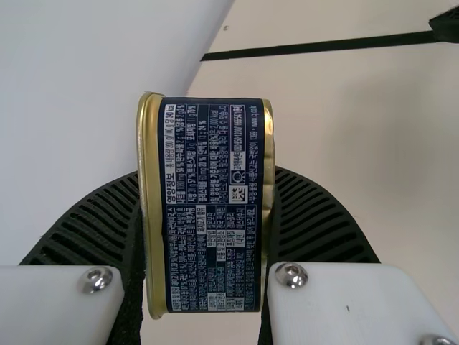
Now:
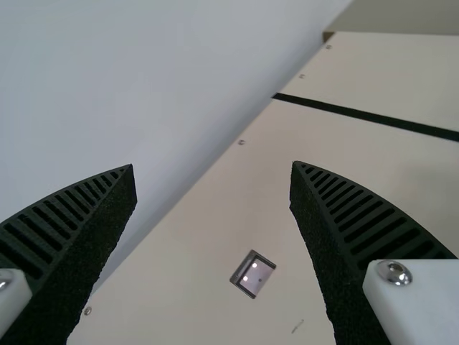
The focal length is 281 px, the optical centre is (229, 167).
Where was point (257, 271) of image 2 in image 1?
hidden
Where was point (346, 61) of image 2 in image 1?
out of view
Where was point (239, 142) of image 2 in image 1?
hidden
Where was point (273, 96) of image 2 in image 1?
[202, 59]
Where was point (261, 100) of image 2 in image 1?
[193, 67]
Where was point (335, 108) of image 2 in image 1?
[265, 51]
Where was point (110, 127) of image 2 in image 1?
[28, 145]
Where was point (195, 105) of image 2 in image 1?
[119, 93]
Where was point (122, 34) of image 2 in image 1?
out of view
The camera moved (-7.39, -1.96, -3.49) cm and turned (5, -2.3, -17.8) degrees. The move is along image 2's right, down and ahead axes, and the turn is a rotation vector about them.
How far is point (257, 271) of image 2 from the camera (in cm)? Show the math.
Match in image 1: hidden, so can't triangulate
Depth ≈ 44.0 cm
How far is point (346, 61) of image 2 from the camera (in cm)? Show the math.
Match in image 1: out of view, so can't triangulate
Depth ≈ 69.4 cm
